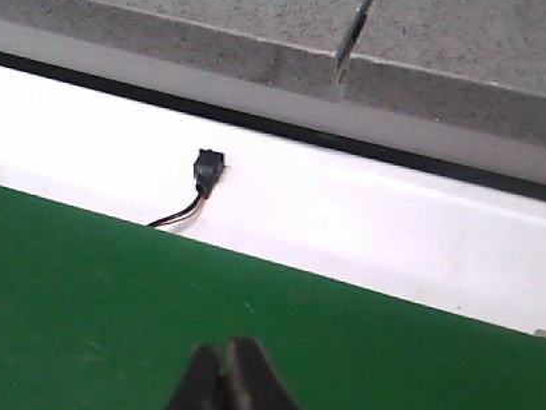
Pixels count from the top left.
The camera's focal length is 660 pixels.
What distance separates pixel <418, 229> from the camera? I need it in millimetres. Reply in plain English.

Along the camera's viewing axis, pixel <418, 229> is 480 mm out.

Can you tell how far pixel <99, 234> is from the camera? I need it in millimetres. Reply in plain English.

Measured from the camera, pixel <99, 234> is 373 mm away.

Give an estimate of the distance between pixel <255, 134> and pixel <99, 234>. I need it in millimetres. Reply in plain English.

The Euclidean distance from pixel <255, 134> to pixel <99, 234> measures 202 mm.

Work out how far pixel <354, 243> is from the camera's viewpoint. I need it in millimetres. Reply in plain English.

The distance from the camera to pixel <354, 243> is 468 mm.

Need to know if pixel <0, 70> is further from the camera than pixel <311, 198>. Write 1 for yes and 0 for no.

1

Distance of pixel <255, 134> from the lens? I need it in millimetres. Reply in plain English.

Pixel <255, 134> lies at roughly 539 mm from the camera.

